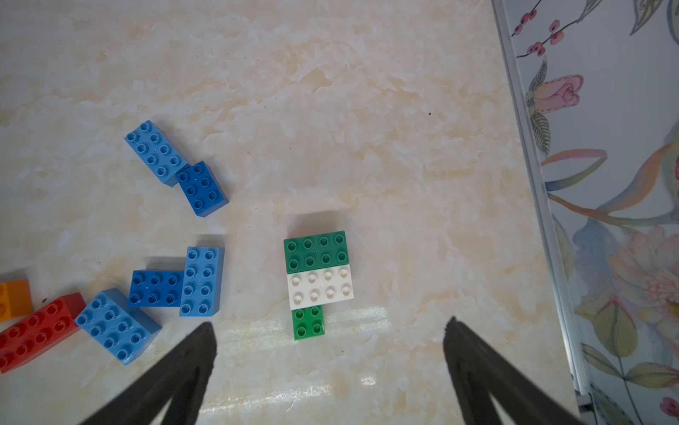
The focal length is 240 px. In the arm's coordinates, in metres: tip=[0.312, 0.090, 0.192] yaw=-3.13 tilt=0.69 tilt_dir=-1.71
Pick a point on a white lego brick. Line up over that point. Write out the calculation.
White lego brick: pixel (319, 287)
Spot straight below the gripper: (315, 294)
Gap right in the picture ≈ 0.003 m
Gap up in the picture ≈ 0.006 m
Picture right, in the arm's axes = (cos(yaw), sin(yaw)) = (cos(-3.13), sin(-3.13)) = (-1.000, -0.012)
Picture up, in the arm's axes = (-sin(yaw), cos(yaw)) = (0.012, -1.000)
Move = gap right × picture right + gap up × picture up = 0.003 × (-1.000, -0.012) + 0.006 × (0.012, -1.000) = (-0.003, -0.006) m
Goal = tip + move = (0.312, 0.090) + (-0.003, -0.006) = (0.309, 0.084) m
Length of the move = √((-0.003)² + (-0.006)²) = 0.007 m
Lined up already (within 0.02 m)? 0.007 < 0.02, so yes
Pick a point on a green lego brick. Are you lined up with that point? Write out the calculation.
Green lego brick: pixel (319, 251)
Spot straight below the gripper: (315, 294)
Gap right in the picture ≈ 0.002 m
Gap up in the picture ≈ 0.039 m
Picture right, in the arm's axes = (cos(yaw), sin(yaw)) = (cos(-3.13), sin(-3.13)) = (-1.000, -0.012)
Picture up, in the arm's axes = (-sin(yaw), cos(yaw)) = (0.012, -1.000)
Move = gap right × picture right + gap up × picture up = 0.002 × (-1.000, -0.012) + 0.039 × (0.012, -1.000) = (-0.002, -0.039) m
Goal = tip + move = (0.312, 0.090) + (-0.002, -0.039) = (0.310, 0.051) m
Length of the move = √((-0.002)² + (-0.039)²) = 0.039 m
Lined up (within 0.02 m)? 0.039 ≥ 0.02, so no
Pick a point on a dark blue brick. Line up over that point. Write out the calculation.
Dark blue brick: pixel (199, 185)
Spot straight below the gripper: (315, 294)
Gap right in the picture ≈ -0.129 m
Gap up in the picture ≈ 0.105 m
Picture right, in the arm's axes = (cos(yaw), sin(yaw)) = (cos(-3.13), sin(-3.13)) = (-1.000, -0.012)
Picture up, in the arm's axes = (-sin(yaw), cos(yaw)) = (0.012, -1.000)
Move = gap right × picture right + gap up × picture up = -0.129 × (-1.000, -0.012) + 0.105 × (0.012, -1.000) = (0.130, -0.103) m
Goal = tip + move = (0.312, 0.090) + (0.130, -0.103) = (0.442, -0.013) m
Length of the move = √(0.130² + (-0.103)²) = 0.166 m
Lined up already (within 0.02 m)? 0.166 ≥ 0.02, so no
